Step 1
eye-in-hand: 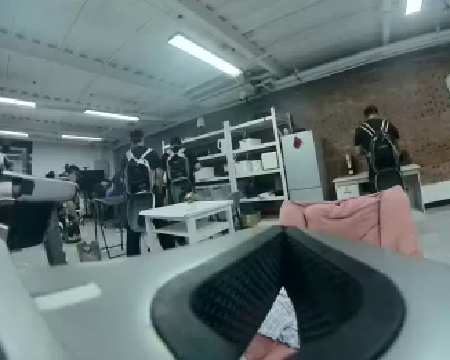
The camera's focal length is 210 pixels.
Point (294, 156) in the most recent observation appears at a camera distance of 3.0 metres.
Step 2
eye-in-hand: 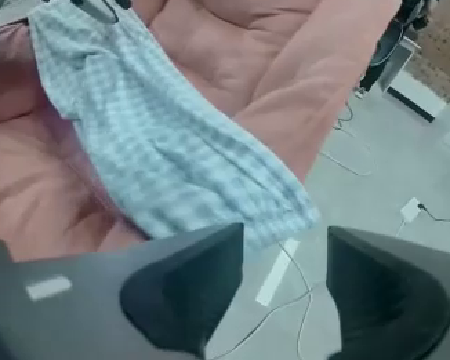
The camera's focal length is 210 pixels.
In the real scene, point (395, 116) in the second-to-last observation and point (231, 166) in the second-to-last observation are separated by 2.9 metres, point to point.
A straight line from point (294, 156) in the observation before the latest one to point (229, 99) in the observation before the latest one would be 2.1 metres long.
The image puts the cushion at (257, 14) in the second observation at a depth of 0.3 metres.
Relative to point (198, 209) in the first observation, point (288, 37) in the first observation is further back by 0.4 metres.
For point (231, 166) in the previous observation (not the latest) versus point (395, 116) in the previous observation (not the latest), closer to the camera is point (395, 116) in the previous observation (not the latest).
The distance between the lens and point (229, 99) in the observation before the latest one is 4.3 metres.
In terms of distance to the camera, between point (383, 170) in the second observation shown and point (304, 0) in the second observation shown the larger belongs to point (383, 170) in the second observation shown.
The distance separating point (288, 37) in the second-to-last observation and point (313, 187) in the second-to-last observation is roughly 2.3 metres.
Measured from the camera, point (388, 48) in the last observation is 1.1 metres away.
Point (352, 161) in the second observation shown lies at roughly 1.2 metres from the camera.
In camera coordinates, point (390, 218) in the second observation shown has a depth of 1.0 metres.
